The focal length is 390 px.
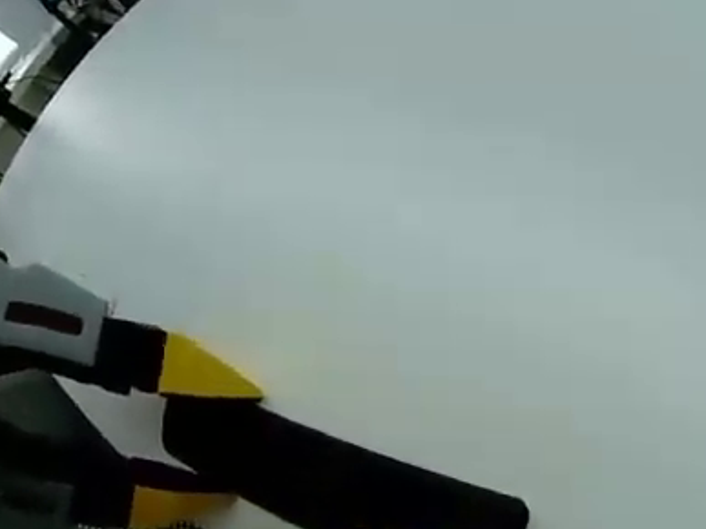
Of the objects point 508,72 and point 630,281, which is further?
point 508,72

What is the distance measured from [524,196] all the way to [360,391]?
4.16 inches

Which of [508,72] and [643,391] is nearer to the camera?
[643,391]

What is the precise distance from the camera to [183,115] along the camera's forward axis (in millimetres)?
256

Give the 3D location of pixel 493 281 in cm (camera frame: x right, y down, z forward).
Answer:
(5.4, 0.5, 14.1)

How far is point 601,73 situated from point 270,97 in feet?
0.640

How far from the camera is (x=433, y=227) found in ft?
0.516

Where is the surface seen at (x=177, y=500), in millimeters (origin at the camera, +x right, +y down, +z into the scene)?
(-69, 85, 114)

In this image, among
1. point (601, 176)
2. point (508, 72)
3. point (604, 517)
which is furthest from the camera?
point (508, 72)

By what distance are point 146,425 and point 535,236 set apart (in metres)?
0.204

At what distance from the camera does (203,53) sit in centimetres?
29.3

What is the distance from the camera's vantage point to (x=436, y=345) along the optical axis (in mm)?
138

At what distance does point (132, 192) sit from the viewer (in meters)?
0.241

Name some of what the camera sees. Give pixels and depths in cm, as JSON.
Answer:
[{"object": "remote control", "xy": [331, 484], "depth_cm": 12.1}, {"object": "white table", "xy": [517, 208], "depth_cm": 15.0}]

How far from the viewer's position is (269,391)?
15.2cm

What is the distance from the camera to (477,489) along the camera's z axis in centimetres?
10.5

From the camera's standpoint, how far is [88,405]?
0.186 m

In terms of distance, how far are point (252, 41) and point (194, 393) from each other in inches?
10.85
